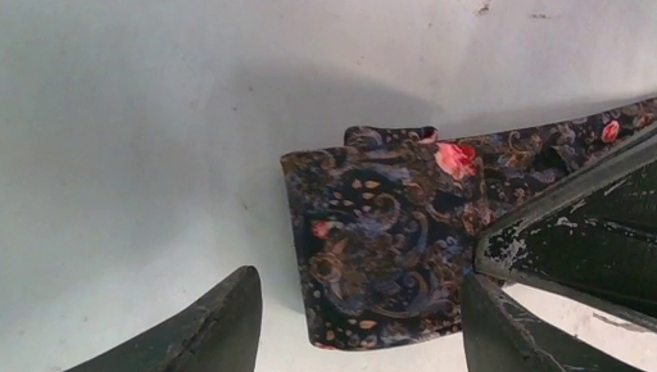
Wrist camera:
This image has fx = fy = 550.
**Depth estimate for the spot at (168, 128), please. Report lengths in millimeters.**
162 mm, roughly.

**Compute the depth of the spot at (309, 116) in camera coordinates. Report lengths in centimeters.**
Close to 18.0 cm.

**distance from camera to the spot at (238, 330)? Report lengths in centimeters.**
I'd estimate 12.3 cm.

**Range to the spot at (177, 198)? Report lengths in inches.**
Roughly 6.4 in from the viewpoint.

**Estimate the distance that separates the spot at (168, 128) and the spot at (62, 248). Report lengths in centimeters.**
I'd say 4.3 cm.

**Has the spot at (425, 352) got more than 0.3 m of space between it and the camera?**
Nope.

